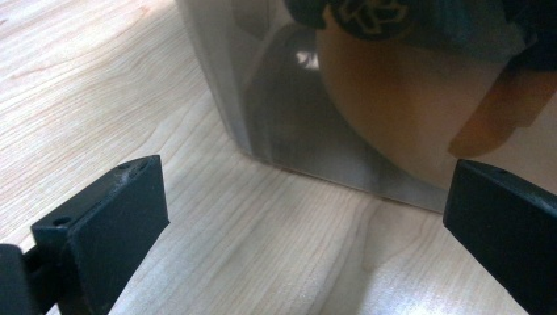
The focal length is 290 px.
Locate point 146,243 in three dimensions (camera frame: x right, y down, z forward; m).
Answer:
(-0.037, 0.024, 0.079)

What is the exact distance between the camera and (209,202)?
138mm

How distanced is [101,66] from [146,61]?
0.03m

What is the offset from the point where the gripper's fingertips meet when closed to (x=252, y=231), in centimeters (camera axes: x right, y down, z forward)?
(-2.2, 2.7, 1.9)

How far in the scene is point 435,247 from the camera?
13.2 centimetres

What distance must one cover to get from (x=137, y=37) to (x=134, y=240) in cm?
17.2

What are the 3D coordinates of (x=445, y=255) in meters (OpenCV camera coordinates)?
(0.077, 0.045, 0.130)

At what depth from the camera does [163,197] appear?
3.46 inches

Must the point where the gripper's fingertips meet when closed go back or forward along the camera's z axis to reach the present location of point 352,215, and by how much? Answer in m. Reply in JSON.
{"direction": "forward", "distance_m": 0.024}

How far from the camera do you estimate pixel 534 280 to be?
2.56 inches

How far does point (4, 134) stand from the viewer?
0.15 m

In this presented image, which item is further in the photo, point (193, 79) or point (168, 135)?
point (193, 79)

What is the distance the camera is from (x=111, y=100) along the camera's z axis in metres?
0.17

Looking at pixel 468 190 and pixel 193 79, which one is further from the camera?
pixel 193 79

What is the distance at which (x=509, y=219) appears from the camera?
0.226 feet

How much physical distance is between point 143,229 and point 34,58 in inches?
7.11

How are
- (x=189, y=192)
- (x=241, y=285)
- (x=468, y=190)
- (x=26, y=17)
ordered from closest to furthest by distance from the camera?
(x=468, y=190) < (x=241, y=285) < (x=189, y=192) < (x=26, y=17)

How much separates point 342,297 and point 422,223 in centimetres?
5.3

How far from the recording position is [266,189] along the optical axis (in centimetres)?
14.3

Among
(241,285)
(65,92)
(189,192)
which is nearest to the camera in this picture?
(241,285)

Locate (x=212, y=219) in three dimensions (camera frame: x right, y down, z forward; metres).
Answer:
(-0.031, 0.029, 0.134)

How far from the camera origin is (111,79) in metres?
0.18

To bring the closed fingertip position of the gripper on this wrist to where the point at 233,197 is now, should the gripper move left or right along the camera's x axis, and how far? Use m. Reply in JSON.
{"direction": "left", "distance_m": 0.032}

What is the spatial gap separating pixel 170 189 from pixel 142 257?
67mm

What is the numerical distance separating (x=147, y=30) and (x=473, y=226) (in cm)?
22.0

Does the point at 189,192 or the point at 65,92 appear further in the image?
the point at 65,92

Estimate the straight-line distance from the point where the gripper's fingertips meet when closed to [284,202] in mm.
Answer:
31
